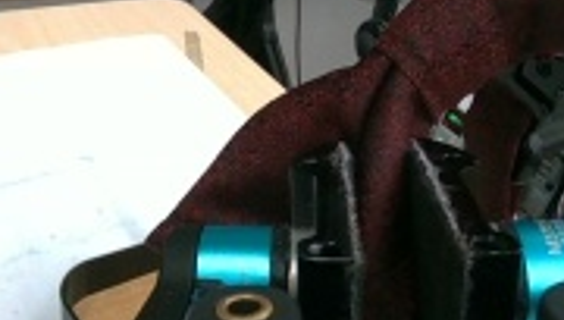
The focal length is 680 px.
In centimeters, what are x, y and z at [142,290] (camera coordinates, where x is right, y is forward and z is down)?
(-6.4, 31.5, 6.0)

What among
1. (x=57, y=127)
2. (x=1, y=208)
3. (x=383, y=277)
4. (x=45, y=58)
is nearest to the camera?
(x=383, y=277)

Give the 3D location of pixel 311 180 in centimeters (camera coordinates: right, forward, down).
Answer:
(0.4, 9.4, 0.3)

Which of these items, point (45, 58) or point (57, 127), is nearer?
point (57, 127)

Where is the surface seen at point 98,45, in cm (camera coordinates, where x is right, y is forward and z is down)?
(-13.4, 50.6, -8.4)

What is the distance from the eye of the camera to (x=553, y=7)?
0.083m

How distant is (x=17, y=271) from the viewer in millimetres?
323

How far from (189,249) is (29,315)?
9.79 inches

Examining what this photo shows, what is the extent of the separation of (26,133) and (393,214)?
35.3 centimetres

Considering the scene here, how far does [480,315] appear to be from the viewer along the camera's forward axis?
3.00 inches

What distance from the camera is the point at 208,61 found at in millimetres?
550

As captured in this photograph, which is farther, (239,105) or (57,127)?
(239,105)

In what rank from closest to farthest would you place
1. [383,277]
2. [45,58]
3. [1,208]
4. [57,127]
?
1. [383,277]
2. [1,208]
3. [57,127]
4. [45,58]

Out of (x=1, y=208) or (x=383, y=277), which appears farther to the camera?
(x=1, y=208)

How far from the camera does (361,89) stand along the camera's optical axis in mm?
103

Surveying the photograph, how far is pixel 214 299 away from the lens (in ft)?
0.227

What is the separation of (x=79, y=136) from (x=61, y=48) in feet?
0.352

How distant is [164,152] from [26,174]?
0.080m

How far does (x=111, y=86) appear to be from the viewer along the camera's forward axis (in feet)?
1.530

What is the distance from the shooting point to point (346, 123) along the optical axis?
0.106m

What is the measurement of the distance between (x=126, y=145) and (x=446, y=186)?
0.348m

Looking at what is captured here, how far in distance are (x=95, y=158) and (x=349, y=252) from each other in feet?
1.121

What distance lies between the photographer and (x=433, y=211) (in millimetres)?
87
